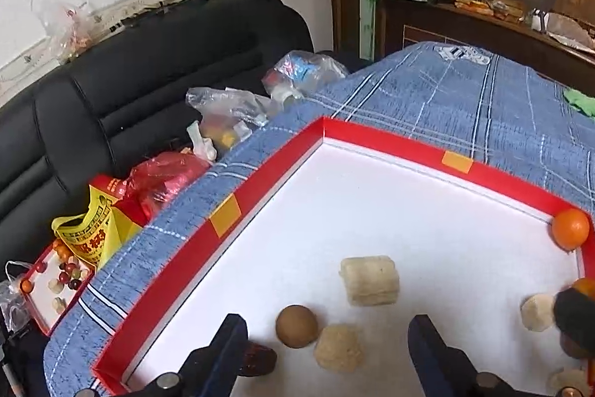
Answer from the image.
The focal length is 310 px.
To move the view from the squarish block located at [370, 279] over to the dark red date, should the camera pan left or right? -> left
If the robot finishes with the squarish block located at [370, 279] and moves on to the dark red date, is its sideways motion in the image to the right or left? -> left
